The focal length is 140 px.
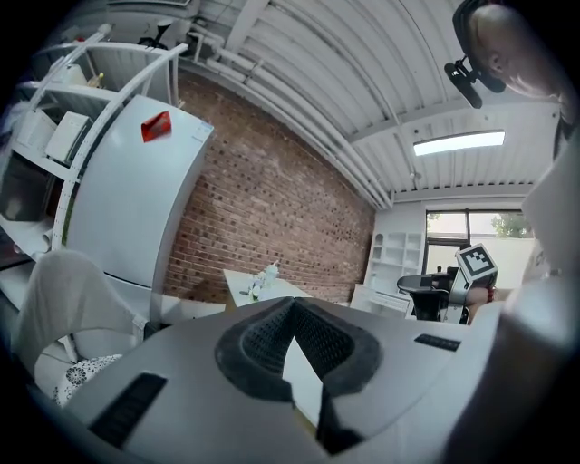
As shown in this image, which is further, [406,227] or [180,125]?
[406,227]

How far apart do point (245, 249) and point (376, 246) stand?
8.462ft

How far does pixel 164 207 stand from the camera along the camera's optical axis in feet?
1.536

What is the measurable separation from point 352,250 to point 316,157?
1757 millimetres

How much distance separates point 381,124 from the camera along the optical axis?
1.338 meters

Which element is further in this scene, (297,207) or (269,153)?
(297,207)

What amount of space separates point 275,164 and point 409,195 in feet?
9.619

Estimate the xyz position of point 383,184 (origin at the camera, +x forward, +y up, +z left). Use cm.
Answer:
(258.7, 102.1, -201.9)

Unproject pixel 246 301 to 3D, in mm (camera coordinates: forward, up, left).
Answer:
(607, -344, 217)

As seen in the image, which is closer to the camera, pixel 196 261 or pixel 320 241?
pixel 196 261

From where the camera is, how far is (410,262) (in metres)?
2.013

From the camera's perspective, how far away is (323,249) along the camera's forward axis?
1961 mm

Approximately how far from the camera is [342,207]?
7.245 ft

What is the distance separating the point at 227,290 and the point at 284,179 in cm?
133.9

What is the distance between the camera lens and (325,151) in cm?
179.2

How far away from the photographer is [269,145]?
1414 mm

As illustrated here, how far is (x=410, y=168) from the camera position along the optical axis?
6.084 ft
